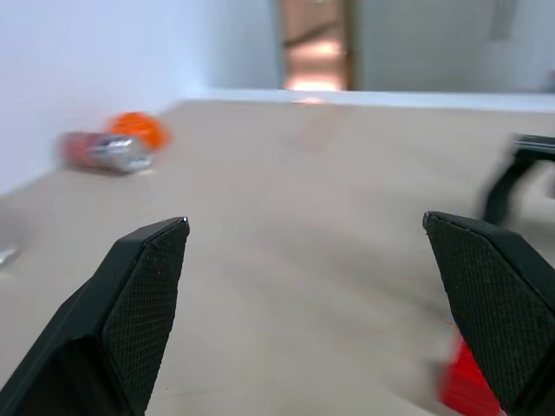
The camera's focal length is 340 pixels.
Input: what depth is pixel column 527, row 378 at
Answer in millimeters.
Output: 62mm.
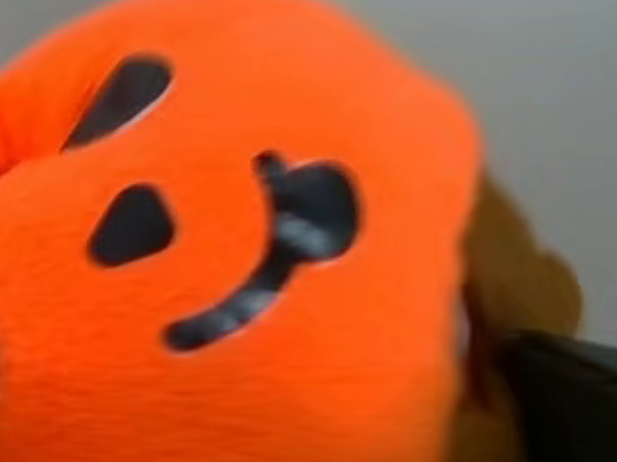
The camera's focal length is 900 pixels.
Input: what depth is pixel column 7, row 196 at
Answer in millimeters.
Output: 96mm.
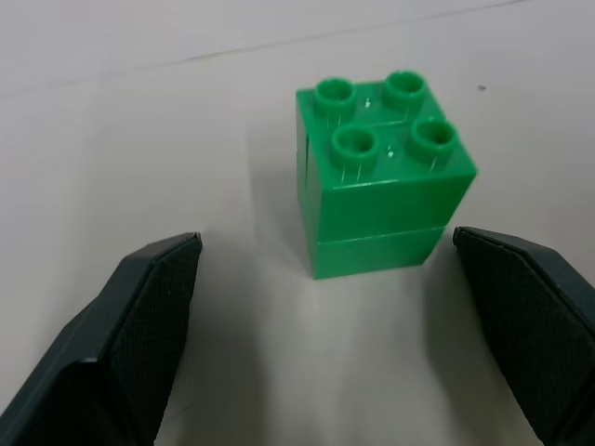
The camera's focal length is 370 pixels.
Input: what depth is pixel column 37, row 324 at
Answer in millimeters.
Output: 93mm.
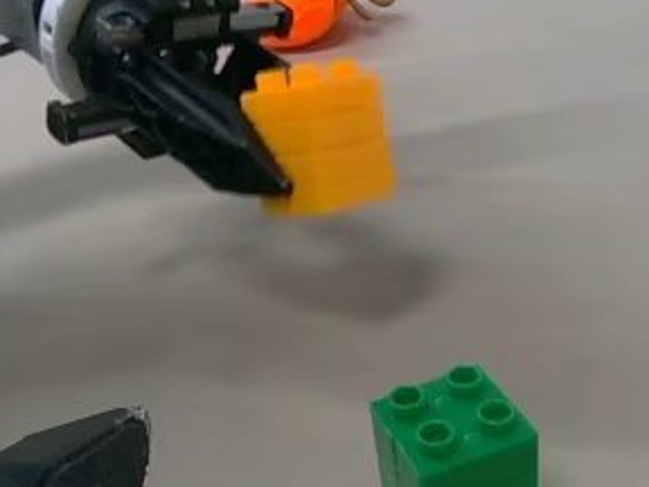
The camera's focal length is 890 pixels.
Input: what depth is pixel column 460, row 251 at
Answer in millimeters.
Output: 338mm.
